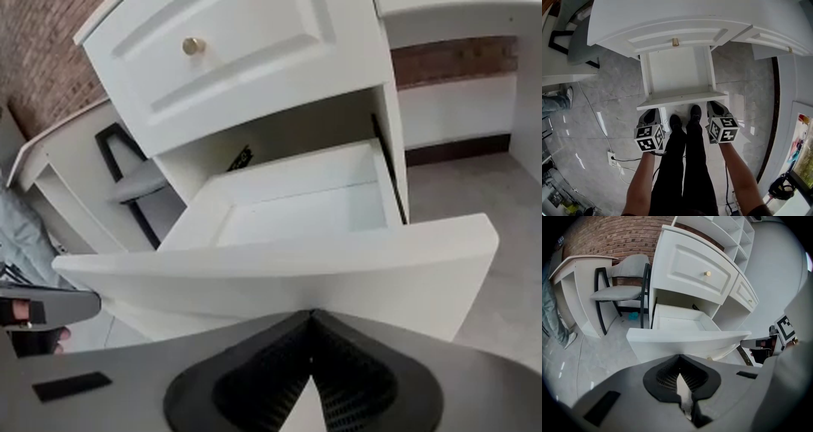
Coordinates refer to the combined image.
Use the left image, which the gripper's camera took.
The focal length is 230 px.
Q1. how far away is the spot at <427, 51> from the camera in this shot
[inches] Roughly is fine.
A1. About 23 inches.

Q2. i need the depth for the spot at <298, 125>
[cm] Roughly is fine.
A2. That's 60 centimetres.

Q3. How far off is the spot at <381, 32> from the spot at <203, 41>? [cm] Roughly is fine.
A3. They're about 19 centimetres apart.

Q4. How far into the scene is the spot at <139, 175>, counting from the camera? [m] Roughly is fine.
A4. Around 0.71 metres.

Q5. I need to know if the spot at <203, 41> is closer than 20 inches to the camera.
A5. Yes.

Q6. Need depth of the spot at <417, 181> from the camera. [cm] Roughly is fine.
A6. It's about 78 centimetres away.

